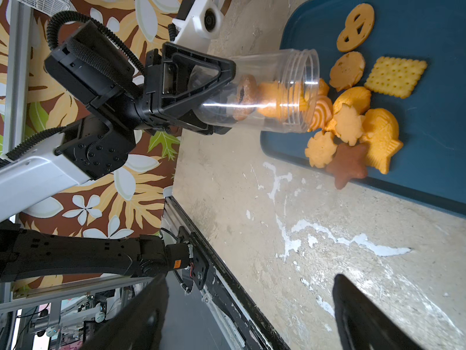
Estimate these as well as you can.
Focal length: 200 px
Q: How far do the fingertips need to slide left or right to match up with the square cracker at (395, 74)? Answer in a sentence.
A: The horizontal offset in the image from the tool tip to the square cracker at (395, 74) is 14.6cm to the right.
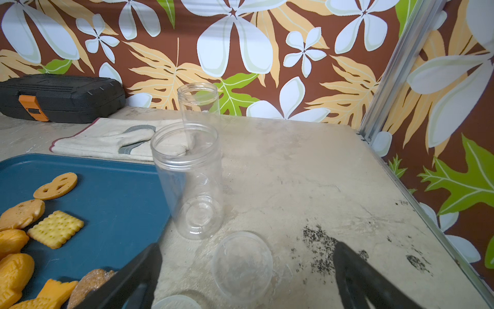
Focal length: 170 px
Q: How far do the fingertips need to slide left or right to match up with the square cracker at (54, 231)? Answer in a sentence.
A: The horizontal offset in the image from the tool tip to the square cracker at (54, 231) is 22.1cm to the left.
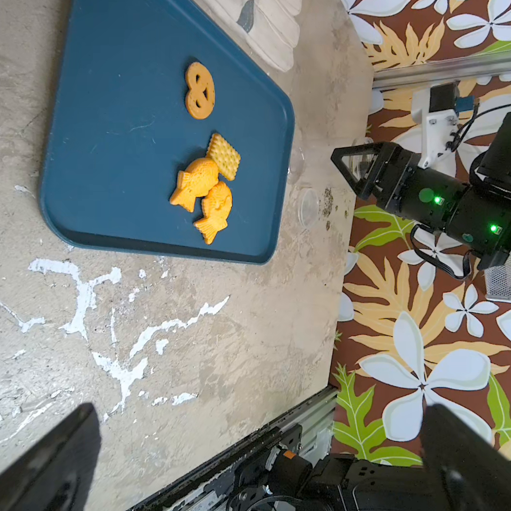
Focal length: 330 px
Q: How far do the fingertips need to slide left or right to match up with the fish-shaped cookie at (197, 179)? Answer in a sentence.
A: The horizontal offset in the image from the tool tip to the fish-shaped cookie at (197, 179) is 6.3cm to the left.
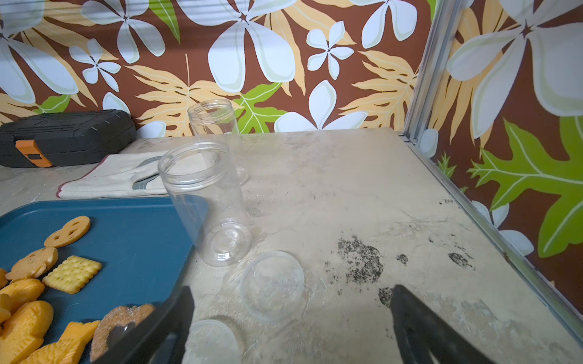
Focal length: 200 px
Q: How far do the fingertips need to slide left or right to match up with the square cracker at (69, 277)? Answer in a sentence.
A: The horizontal offset in the image from the tool tip to the square cracker at (69, 277) is 23.6cm to the left.
